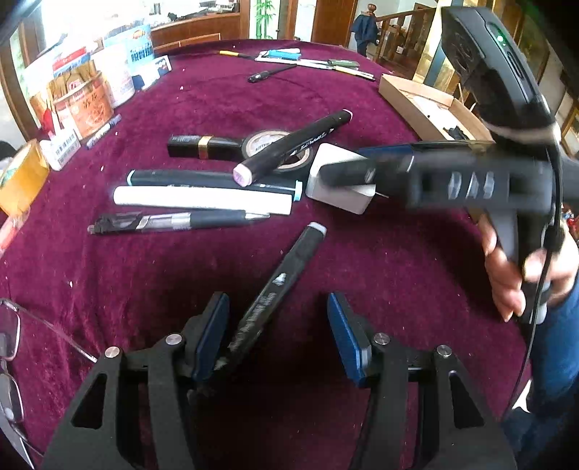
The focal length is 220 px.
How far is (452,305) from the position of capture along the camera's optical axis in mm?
128

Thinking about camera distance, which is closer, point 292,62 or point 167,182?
point 167,182

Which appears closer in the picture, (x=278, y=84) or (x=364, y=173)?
(x=364, y=173)

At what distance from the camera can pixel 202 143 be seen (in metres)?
0.17

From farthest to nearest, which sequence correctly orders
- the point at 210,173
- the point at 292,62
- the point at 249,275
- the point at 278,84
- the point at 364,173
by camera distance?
the point at 292,62 > the point at 278,84 > the point at 210,173 > the point at 249,275 > the point at 364,173

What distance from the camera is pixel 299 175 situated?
0.531 ft

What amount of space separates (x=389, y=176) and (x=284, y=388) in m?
0.12

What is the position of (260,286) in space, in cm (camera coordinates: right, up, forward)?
(-1.0, -2.9, 13.0)

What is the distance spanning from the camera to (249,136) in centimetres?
17.6

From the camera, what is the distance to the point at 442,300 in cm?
13.0

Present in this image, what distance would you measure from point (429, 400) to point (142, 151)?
272 millimetres

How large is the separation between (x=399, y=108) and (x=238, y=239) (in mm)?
323

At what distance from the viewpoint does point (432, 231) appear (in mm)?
162

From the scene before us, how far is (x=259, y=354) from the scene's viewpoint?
11.1 cm

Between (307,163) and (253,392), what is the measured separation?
0.517 feet

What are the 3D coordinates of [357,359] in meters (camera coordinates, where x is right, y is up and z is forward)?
(0.027, -0.041, 0.064)

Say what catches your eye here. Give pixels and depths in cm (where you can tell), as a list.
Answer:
- white cylindrical pen (202, 200): 14.7 cm
- maroon cloth (217, 105): 23.3 cm
- cardboard tray (408, 99): 23.8 cm
- black-and-silver pen (177, 221): 13.8 cm
- gold band (202, 146)
- grey cap (317, 227): 14.4 cm

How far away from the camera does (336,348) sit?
0.375 feet
